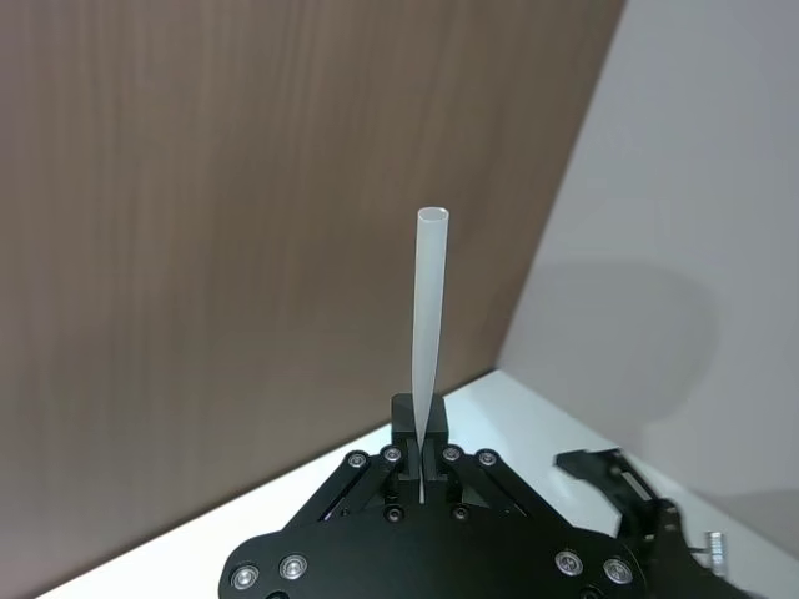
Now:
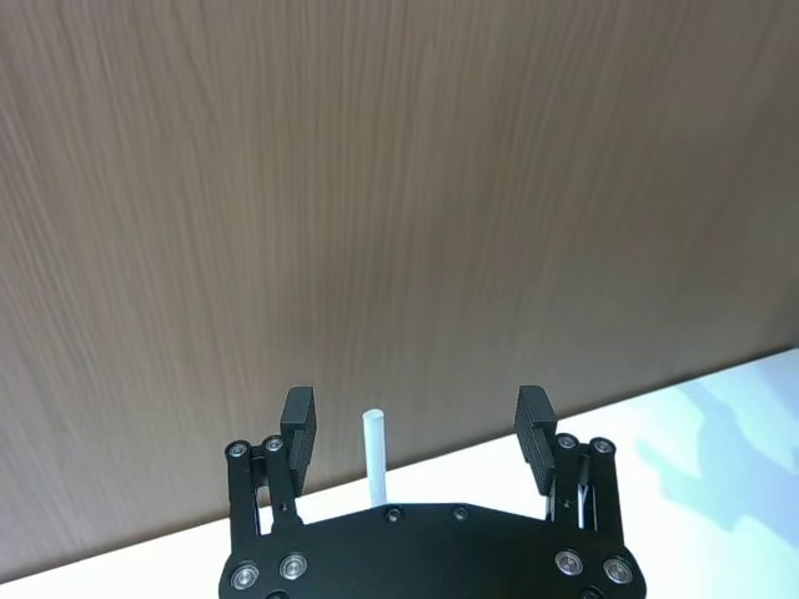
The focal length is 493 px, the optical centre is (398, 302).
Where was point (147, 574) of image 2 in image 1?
out of view
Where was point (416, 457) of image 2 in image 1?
[180, 521]
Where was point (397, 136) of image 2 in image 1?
[121, 241]
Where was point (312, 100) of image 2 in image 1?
[30, 216]
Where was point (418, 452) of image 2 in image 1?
[182, 515]
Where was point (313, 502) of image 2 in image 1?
[64, 594]
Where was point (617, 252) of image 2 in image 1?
[338, 314]
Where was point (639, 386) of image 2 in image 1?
[382, 418]
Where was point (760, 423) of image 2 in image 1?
[472, 432]
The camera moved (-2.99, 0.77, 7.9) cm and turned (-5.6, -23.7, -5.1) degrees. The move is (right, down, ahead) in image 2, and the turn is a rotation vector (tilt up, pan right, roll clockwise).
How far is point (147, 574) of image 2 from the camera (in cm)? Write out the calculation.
Match in image 1: out of view, so can't triangulate
Depth by eye ~ 33.4 cm
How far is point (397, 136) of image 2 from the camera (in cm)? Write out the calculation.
Match in image 1: (121, 241)
Lens distortion: small
Corrected for the turn = (121, 241) rotated by (5.6, 23.7, 5.1) degrees = (354, 188)
Shift in y = 188 - 136 = 52 px
Pixels from centre = 188 - 302 = -114 px
Depth = (focal length * move down - pixels from centre * move ahead) / shift = (493 * 0.77 - (-114) * 7.9) / 52 = (379.61 - (-900.6)) / 52 = 1280.21 / 52 = 24.6 cm
